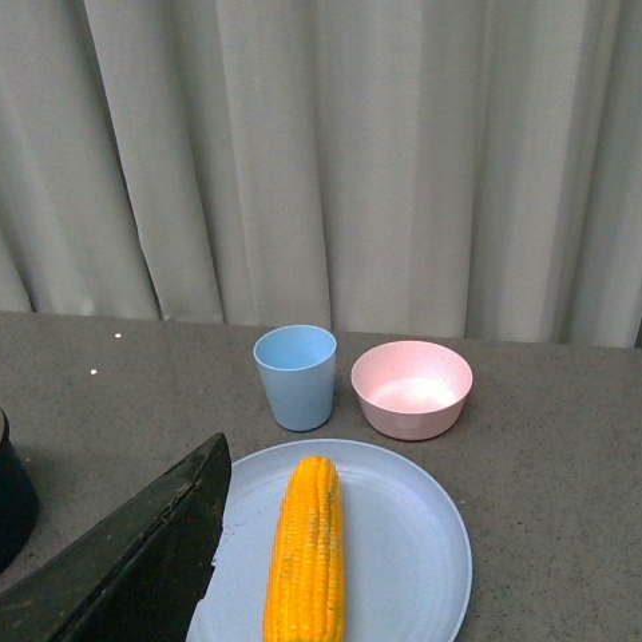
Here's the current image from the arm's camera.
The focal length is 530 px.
Input: What is the Euclidean distance from the gripper fingertips to the plate located at column 395, row 535? Answer in a sentence.
Output: The plate located at column 395, row 535 is located 0.332 m from the end effector's fingertips.
Input: What vertical correction in the tool frame aligns the tool tip with the corn located at column 306, row 550? Answer in a sentence.
Output: In the wrist camera image, the vertical offset of the corn located at column 306, row 550 from the gripper's pointing line is 0.219 m down.
Input: Is the corn located at column 306, row 550 left or right of the robot hand? Answer in a sentence.
Output: The corn located at column 306, row 550 is positioned to the gripper's left.
